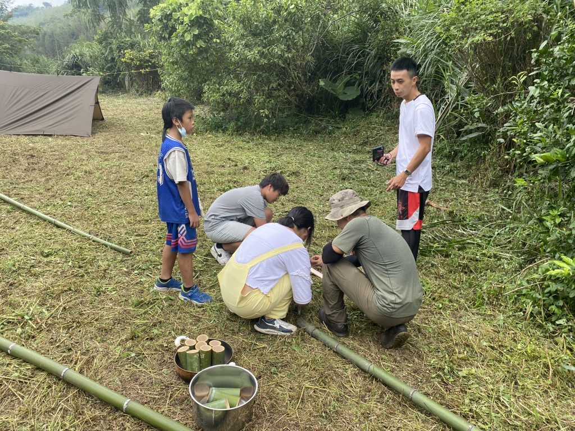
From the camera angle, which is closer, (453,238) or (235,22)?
(453,238)

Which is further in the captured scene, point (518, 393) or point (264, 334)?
point (264, 334)

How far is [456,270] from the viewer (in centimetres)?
335

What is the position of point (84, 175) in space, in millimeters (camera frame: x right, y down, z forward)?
(-2826, -559, 5652)

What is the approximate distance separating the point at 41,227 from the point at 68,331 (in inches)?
74.3

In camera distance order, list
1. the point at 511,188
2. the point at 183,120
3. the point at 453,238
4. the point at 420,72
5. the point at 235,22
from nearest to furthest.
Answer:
the point at 183,120
the point at 453,238
the point at 511,188
the point at 420,72
the point at 235,22

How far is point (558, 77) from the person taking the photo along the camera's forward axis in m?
2.86

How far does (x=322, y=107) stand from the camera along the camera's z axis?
870cm

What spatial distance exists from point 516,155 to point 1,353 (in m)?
3.85

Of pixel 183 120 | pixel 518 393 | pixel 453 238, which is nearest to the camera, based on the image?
pixel 518 393

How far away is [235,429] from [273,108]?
696cm

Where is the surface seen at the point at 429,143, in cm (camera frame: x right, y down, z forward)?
(97, -49, 276)

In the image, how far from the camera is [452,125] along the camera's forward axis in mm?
5824

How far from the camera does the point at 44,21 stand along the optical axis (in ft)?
195

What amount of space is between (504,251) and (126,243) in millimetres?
3337

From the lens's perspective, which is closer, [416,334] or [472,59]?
[416,334]

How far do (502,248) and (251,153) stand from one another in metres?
4.49

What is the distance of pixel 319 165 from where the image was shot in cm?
628

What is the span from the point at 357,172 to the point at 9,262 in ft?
14.3

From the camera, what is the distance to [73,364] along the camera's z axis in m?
2.27

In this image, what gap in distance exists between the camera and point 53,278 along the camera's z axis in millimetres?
3141

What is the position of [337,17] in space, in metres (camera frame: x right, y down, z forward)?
(0.97, -3.80, 7.80)

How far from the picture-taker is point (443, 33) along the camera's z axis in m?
5.15
